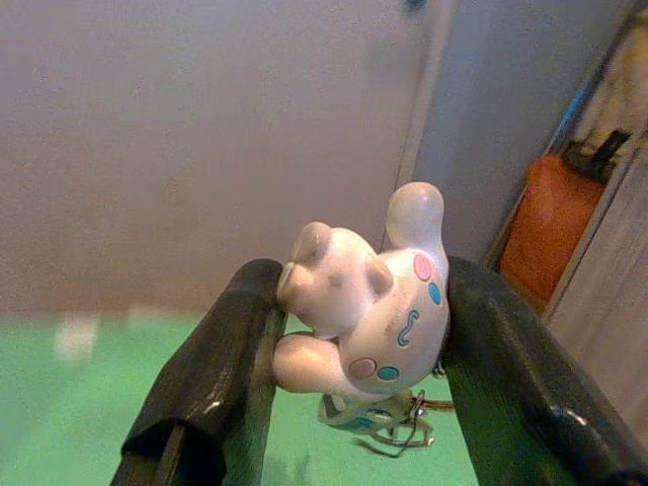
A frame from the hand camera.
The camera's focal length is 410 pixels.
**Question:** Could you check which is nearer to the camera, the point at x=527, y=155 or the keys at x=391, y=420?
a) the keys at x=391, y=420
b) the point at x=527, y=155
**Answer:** a) the keys at x=391, y=420

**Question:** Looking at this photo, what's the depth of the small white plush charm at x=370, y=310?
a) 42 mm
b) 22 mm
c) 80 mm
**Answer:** c) 80 mm

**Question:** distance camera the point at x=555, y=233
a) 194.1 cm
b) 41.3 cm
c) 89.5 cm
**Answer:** c) 89.5 cm

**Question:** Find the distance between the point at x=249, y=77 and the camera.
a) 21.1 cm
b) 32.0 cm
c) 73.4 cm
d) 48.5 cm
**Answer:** c) 73.4 cm

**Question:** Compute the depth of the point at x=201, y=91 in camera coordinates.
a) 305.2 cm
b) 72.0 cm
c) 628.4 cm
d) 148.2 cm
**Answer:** b) 72.0 cm

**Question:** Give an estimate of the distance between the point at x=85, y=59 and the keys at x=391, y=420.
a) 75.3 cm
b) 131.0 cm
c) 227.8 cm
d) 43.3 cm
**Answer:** a) 75.3 cm

